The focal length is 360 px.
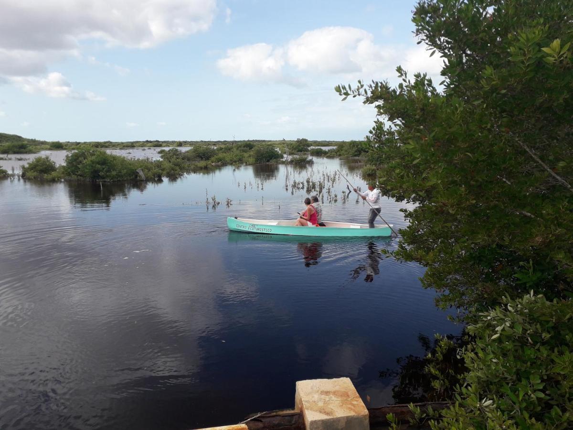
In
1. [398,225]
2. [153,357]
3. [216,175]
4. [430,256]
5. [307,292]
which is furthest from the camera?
[216,175]

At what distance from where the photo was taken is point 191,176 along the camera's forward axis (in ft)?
158

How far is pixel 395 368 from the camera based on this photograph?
25.9 ft

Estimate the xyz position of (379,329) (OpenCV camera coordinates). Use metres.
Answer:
(2.44, 3.00, 9.45)

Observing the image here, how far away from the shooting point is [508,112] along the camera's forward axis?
186 inches

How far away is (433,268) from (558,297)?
1.77 m

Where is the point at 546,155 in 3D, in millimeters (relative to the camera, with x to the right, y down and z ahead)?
(3671, -848, 5090)

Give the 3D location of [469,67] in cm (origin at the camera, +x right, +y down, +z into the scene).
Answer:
(293, -236, 575)

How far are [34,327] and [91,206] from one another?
18652mm

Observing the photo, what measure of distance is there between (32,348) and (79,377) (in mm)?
2051

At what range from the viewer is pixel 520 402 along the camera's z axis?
388 centimetres

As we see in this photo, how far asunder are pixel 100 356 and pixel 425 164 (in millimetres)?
7967

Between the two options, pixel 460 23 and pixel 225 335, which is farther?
pixel 225 335

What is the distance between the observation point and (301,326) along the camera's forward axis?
9602mm

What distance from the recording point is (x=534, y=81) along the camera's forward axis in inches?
171

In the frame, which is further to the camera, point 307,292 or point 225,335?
point 307,292

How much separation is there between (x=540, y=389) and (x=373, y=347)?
4761mm

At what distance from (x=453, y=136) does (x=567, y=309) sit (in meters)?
2.35

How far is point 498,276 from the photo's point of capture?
6.22 metres

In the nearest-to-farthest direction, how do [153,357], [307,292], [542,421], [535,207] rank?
[542,421] < [535,207] < [153,357] < [307,292]

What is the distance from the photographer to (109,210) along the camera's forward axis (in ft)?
80.5

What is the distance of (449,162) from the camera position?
15.3ft

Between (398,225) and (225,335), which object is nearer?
(225,335)
